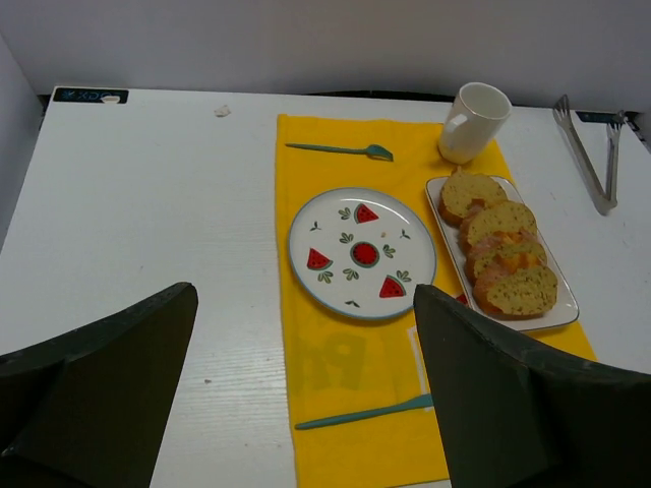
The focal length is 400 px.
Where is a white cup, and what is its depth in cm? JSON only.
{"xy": [480, 111], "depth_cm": 63.0}
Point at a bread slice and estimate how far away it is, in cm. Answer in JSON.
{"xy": [464, 190], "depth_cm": 58.3}
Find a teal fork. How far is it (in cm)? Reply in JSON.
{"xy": [373, 151], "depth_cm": 65.5}
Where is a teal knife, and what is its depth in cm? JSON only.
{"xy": [421, 402], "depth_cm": 46.1}
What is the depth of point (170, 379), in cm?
12.6
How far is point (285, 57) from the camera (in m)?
0.67
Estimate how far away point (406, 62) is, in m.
0.71
